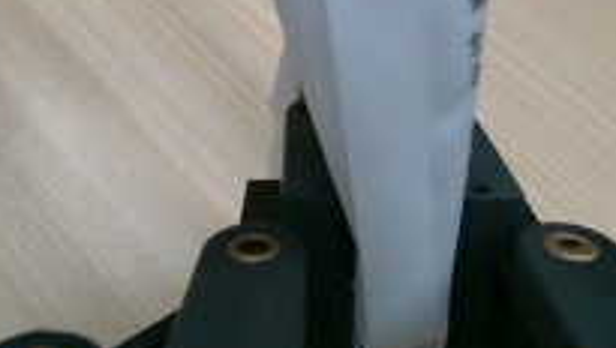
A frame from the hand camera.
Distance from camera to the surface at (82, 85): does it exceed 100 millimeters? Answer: yes
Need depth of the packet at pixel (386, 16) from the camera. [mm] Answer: around 59 millimeters
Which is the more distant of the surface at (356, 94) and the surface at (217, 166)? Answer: the surface at (217, 166)
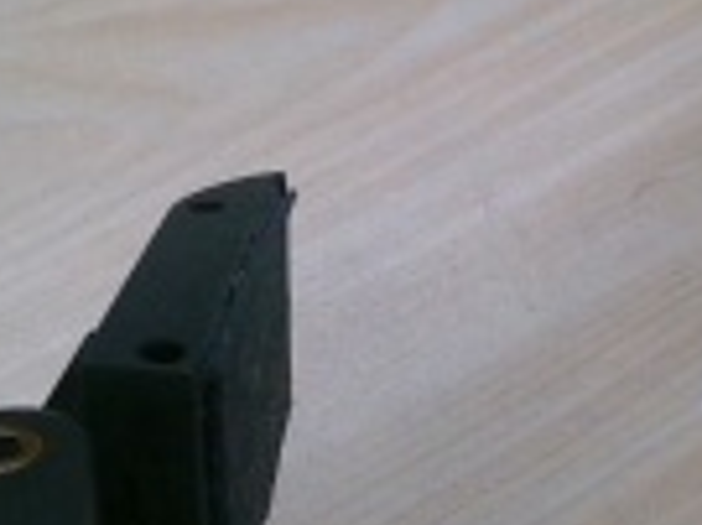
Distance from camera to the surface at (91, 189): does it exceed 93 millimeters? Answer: yes
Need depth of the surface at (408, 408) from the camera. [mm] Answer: around 176 millimeters
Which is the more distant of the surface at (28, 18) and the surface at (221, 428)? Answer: the surface at (28, 18)
